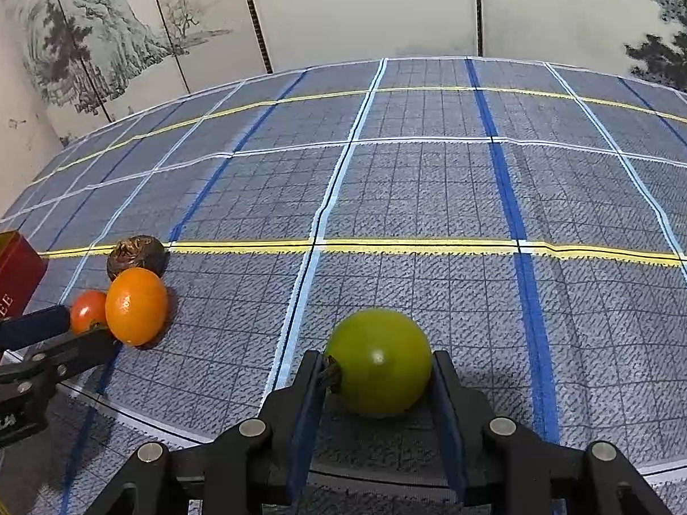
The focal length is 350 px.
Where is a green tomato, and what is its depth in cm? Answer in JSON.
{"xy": [381, 351], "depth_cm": 10.0}
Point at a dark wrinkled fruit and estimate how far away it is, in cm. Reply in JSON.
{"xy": [142, 251], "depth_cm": 17.1}
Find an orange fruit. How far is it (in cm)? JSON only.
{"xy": [138, 297], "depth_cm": 13.9}
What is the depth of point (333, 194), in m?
0.207
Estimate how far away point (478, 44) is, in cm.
60.4
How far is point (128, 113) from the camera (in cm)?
105.6
